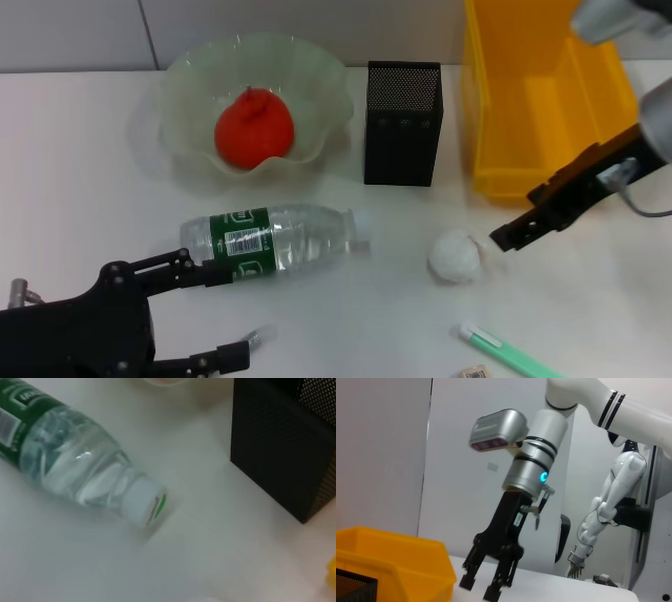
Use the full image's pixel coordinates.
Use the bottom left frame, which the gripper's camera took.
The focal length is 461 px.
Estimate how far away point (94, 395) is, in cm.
39.8
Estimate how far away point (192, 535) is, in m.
0.323
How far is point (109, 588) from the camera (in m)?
0.314
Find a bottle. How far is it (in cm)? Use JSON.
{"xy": [67, 457], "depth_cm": 30.8}
